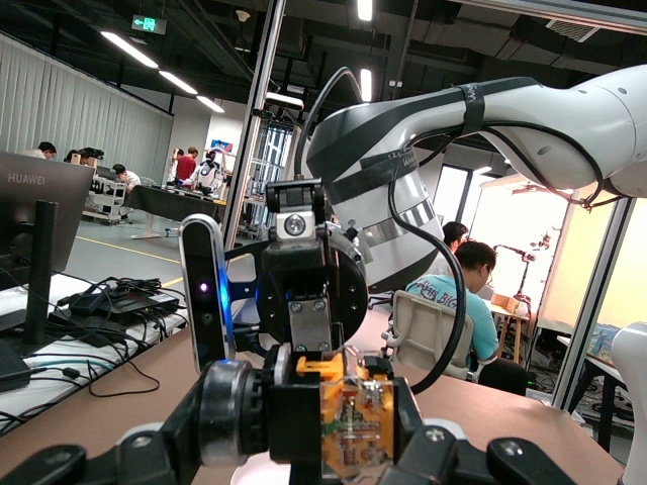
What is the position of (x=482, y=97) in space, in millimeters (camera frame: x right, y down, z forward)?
(162, -156, 405)

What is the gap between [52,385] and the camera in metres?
0.781

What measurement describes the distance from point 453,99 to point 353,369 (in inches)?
13.92

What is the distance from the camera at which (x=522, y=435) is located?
1.038m

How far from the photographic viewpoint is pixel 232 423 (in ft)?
0.397

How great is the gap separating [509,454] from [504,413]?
1241 millimetres

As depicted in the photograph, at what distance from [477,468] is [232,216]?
4.348 ft

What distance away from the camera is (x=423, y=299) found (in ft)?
6.716

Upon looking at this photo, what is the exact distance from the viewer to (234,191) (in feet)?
4.439

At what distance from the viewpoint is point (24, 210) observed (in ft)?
2.960

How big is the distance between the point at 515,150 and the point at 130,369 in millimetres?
922

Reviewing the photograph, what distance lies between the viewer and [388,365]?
13.9cm

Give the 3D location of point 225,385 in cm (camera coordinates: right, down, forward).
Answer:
(-3.3, 4.5, 12.8)

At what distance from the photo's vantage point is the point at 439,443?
4.23 inches

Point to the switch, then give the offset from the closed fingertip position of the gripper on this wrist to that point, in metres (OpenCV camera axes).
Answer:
(354, 414), offset (0.019, -0.010, -0.042)

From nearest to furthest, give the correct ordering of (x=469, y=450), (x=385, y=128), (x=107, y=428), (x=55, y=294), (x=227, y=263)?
(x=469, y=450)
(x=227, y=263)
(x=385, y=128)
(x=107, y=428)
(x=55, y=294)

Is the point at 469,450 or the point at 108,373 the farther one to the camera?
the point at 108,373

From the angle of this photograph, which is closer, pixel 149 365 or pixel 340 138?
pixel 340 138
